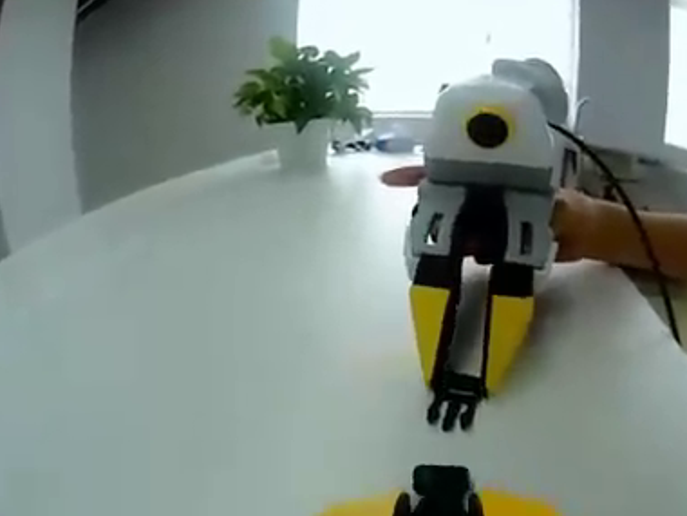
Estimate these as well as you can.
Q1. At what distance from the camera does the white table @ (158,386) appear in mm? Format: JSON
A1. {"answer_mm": 198}

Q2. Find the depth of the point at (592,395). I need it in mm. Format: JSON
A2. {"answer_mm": 151}

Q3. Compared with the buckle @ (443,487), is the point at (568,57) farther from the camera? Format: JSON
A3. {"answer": true}

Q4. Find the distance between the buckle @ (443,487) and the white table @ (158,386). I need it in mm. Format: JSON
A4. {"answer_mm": 168}

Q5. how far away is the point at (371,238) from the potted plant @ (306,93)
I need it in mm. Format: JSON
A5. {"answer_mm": 670}

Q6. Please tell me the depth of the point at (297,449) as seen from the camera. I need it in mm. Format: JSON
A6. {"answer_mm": 149}

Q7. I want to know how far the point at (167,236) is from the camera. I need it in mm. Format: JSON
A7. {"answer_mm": 510}

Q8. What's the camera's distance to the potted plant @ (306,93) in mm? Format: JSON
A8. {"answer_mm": 922}

